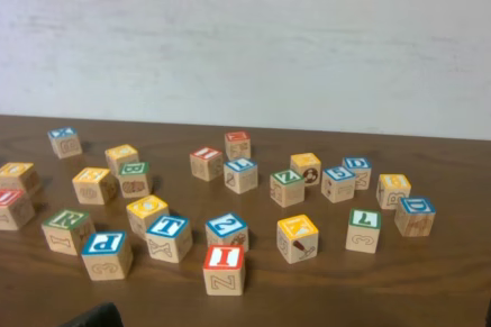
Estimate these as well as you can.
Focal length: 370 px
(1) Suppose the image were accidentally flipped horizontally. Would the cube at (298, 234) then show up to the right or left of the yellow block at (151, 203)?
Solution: Left
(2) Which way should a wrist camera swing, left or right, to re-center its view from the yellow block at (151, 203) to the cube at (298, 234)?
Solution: Right
